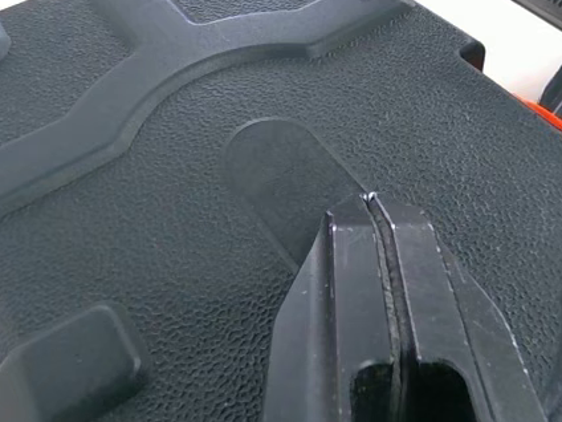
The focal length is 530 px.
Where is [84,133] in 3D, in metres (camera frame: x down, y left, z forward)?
(-0.018, 0.045, 0.124)

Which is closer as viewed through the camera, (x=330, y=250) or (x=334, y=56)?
(x=330, y=250)

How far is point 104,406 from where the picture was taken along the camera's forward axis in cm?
9.2

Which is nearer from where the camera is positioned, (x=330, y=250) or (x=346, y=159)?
(x=330, y=250)

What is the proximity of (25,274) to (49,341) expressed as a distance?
0.018 metres

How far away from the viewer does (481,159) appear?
113mm

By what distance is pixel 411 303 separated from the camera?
6.5cm

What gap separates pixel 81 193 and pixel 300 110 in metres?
0.052

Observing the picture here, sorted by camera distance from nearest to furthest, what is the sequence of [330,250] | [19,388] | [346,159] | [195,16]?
[330,250], [19,388], [346,159], [195,16]

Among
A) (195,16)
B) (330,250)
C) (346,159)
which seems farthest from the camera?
(195,16)

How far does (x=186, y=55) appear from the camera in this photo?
0.134 meters

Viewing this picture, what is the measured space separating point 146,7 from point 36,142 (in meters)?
0.051

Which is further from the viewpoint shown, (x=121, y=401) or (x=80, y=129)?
(x=80, y=129)

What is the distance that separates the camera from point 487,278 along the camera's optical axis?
98 mm

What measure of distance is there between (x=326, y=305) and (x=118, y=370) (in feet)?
0.150

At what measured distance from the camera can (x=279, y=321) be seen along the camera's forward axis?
6.8 centimetres

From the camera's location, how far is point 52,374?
9.4 centimetres

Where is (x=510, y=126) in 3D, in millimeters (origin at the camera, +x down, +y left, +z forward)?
(-20, -54, 118)

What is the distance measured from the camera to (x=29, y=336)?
100mm

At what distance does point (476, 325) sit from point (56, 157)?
0.097 metres

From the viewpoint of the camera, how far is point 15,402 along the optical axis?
9.4 cm

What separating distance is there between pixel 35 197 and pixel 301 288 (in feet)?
0.237

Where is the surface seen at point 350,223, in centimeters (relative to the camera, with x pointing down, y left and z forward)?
(0.2, -1.1, 8.1)
